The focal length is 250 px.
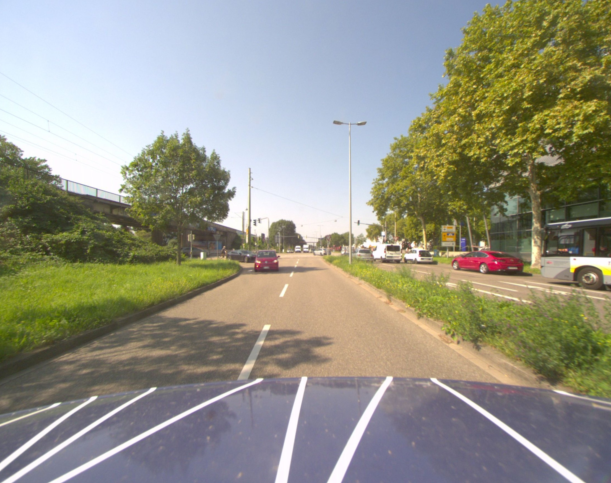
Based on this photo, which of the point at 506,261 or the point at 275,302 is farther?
the point at 506,261

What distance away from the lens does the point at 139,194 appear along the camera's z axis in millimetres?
13784

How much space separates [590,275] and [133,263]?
21007mm

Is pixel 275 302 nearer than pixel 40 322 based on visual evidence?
No

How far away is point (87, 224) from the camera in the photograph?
1584cm

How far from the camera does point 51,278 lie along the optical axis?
8.89 metres

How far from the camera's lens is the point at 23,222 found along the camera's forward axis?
12196 mm

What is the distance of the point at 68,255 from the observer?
1251 centimetres

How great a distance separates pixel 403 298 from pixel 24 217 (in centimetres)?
1801

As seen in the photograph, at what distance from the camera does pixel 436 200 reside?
31271 mm

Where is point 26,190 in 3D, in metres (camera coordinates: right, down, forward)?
(-14.03, -2.53, 12.75)

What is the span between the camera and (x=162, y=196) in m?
17.8

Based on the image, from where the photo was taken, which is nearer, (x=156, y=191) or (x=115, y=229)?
(x=156, y=191)

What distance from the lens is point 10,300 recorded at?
620cm

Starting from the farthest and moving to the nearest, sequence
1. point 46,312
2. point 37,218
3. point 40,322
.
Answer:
point 37,218 > point 46,312 > point 40,322

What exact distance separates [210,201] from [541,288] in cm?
1724

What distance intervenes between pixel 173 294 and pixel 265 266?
8983 millimetres

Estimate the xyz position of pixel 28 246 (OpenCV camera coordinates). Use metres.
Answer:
(-13.50, 0.24, 12.20)

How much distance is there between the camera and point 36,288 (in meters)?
7.48

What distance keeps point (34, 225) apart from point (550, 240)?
24.4 metres

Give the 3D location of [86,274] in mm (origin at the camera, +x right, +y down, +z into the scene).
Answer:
(-8319, 1275, 9496)

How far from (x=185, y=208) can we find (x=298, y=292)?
479 inches

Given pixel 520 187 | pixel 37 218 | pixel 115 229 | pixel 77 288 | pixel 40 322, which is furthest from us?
pixel 115 229
